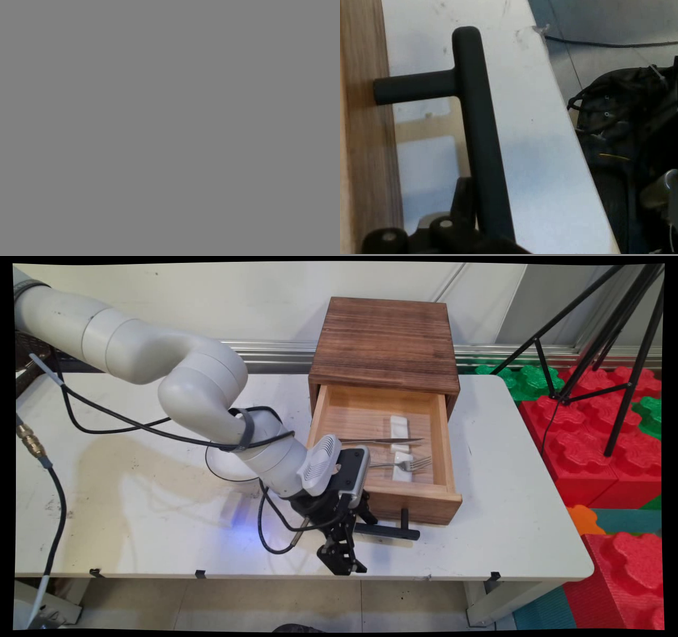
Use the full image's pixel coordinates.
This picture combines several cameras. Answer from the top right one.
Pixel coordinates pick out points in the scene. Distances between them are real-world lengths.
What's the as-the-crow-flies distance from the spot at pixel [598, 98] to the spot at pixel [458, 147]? Around 50.3 centimetres.
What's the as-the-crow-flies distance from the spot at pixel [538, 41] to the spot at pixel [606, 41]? Around 67.3 centimetres.
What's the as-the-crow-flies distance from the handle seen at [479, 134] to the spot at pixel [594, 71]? Around 75.7 centimetres.
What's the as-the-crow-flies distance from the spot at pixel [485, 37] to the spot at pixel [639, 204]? Around 46.0 centimetres.
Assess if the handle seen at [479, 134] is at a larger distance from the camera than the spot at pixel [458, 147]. Nope.
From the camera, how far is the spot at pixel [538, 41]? Estimated at 29.5 centimetres.
